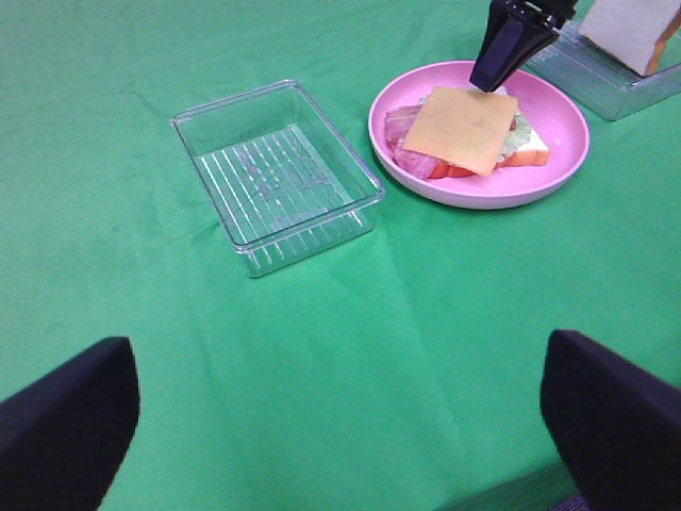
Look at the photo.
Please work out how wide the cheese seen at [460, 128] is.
3.4 inches
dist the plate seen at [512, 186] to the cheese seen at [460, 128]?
3.0 inches
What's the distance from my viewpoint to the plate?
19.5 inches
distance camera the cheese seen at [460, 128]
20.1 inches
